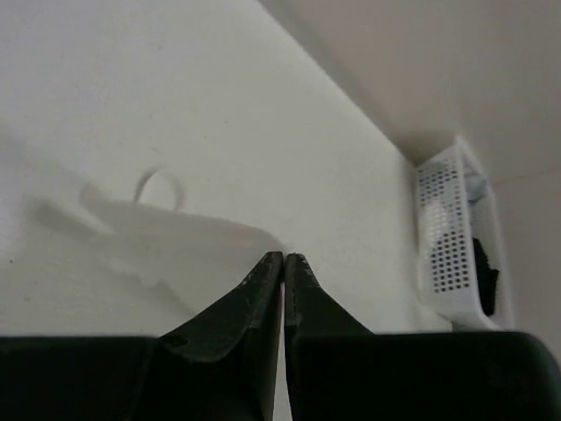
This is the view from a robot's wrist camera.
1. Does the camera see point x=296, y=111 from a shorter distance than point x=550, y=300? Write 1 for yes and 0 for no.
1
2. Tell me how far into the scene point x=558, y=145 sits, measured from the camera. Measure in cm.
78.0cm.
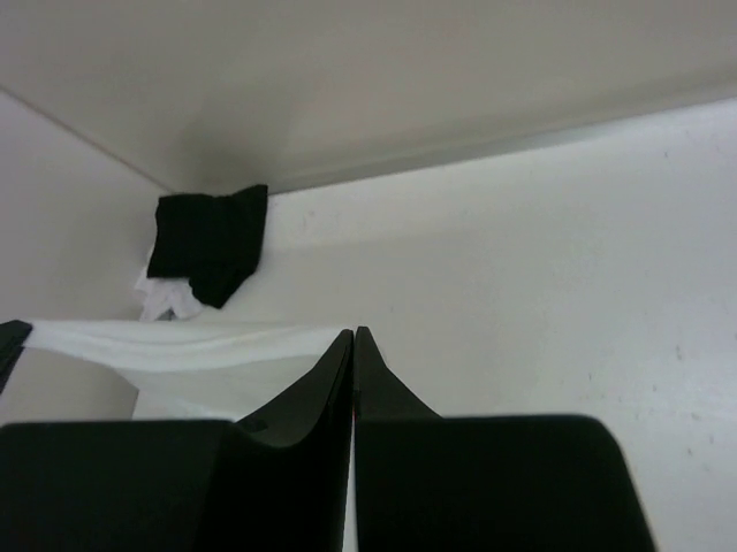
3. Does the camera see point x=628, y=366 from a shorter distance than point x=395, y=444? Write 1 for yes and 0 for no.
0
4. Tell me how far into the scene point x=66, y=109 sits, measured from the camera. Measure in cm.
65.8cm.
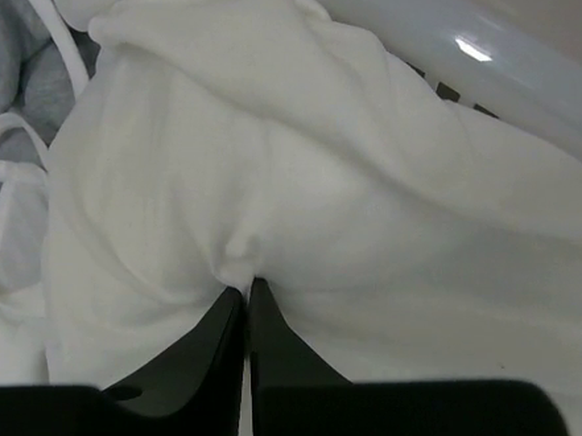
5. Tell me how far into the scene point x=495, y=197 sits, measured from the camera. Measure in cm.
14.5cm.
